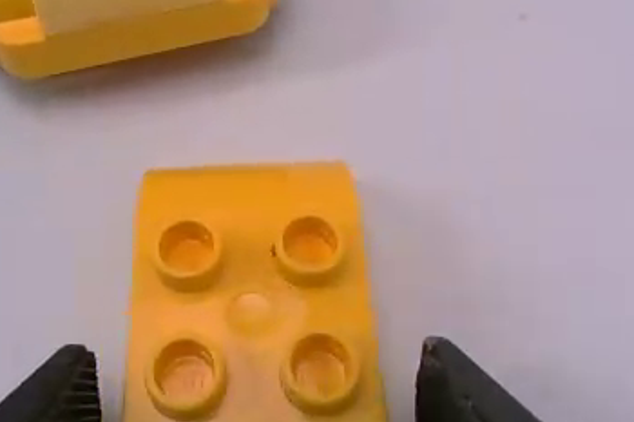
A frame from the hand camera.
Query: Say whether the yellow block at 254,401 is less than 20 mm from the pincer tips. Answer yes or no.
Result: Yes.
